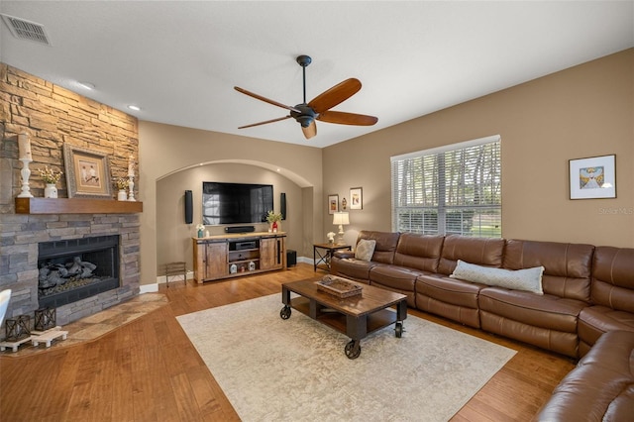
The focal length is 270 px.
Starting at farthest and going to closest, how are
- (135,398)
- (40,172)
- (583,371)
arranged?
(40,172) > (135,398) > (583,371)

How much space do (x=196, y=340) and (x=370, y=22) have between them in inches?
135

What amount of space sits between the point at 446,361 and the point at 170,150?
5.01 meters

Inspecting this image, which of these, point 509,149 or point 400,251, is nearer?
point 509,149

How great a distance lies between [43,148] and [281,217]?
4304 mm

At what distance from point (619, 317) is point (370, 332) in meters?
2.01

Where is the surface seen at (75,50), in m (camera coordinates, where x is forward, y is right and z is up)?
(2.58, -2.30, 1.53)

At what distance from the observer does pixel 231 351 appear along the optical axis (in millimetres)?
2621

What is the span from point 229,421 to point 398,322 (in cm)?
182

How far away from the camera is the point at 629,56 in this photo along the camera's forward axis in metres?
2.68

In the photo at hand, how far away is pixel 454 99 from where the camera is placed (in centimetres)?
385

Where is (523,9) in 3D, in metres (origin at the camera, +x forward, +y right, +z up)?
(2.10, 1.60, 1.56)

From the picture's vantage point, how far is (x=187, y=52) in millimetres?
2615

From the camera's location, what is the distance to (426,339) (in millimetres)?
2799

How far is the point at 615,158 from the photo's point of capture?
109 inches

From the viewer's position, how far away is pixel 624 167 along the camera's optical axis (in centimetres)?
273

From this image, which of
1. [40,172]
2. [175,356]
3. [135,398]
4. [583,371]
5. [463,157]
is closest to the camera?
[583,371]

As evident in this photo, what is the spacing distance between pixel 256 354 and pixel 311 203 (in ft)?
15.1

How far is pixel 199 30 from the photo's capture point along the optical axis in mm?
2293

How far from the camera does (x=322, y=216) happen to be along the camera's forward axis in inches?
270

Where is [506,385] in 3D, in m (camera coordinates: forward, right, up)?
(2.07, 1.45, -1.33)

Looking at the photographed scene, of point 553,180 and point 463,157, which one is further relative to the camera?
point 463,157

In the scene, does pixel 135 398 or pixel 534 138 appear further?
pixel 534 138
